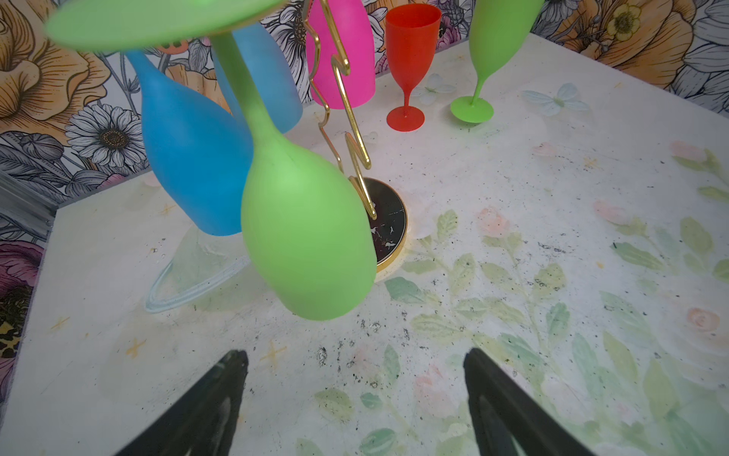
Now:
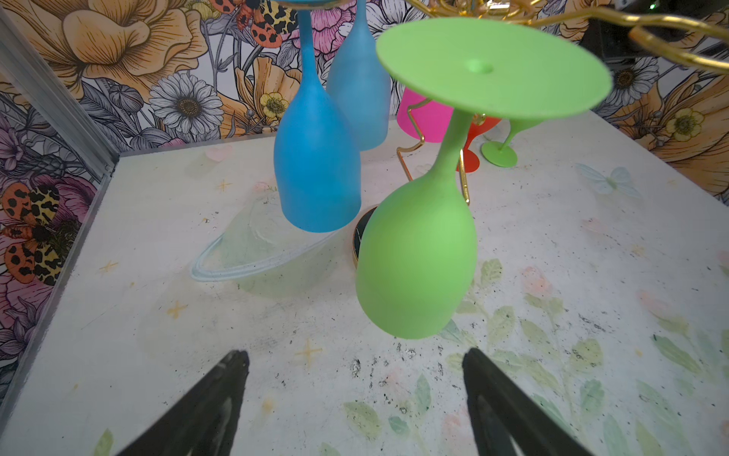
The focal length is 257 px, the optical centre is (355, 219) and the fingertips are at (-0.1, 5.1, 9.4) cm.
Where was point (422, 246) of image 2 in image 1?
[286, 221]
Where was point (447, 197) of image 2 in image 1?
[277, 162]
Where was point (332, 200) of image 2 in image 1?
[228, 197]
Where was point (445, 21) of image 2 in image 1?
out of view
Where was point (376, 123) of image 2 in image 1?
[283, 102]
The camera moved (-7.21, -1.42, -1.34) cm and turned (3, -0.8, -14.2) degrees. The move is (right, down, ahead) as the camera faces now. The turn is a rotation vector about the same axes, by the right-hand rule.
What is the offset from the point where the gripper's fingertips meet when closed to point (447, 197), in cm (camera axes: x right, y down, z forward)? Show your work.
Match in image 1: (277, 162)
Lens distortion: small
Without the rotation = (277, 162) rotated by (-3, 0.8, 14.2) degrees = (296, 159)
Parallax in x = 296 - 447 = -151 px
Pixels from centre = 296 - 355 = -59 px
Depth = (focal length * move right - pixels from centre * move ahead) / parallax = (257 * (-7.21) - (-59) * (-1.34)) / (-151) = (-1852.97 - 79.06) / (-151) = -1932.03 / (-151) = 12.8 cm
Right of the camera = (x - centre x) * depth / focal length = (447 - 355) * 12.8 / 257 = 4.6 cm
Down from the camera = (y - centre y) * depth / focal length = (197 - 219) * 12.8 / 257 = -1.1 cm
Offset = (right, down, depth) - fingertips = (4.6, -1.1, 12.8) - (-0.1, 5.1, 9.4) = (4.7, -6.2, 3.4) cm
Between the fingers? no
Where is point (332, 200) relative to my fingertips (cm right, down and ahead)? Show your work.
Match in image 1: (228, 197)
Lens distortion: small
Without the rotation = (228, 197) rotated by (-3, 0.8, 14.2) degrees = (241, 181)
Parallax in x = 241 - 332 = -91 px
Pixels from centre = 241 - 355 = -114 px
Depth = (focal length * move right - pixels from centre * move ahead) / parallax = (257 * (-7.21) - (-114) * (-1.34)) / (-91) = (-1852.97 - 152.76) / (-91) = -2005.73 / (-91) = 22.0 cm
Right of the camera = (x - centre x) * depth / focal length = (332 - 355) * 22.0 / 257 = -2.0 cm
Down from the camera = (y - centre y) * depth / focal length = (200 - 219) * 22.0 / 257 = -1.6 cm
Offset = (right, down, depth) - fingertips = (-2.0, -1.6, 22.0) - (-0.1, 5.1, 9.4) = (-1.9, -6.7, 12.6) cm
Between the fingers? no
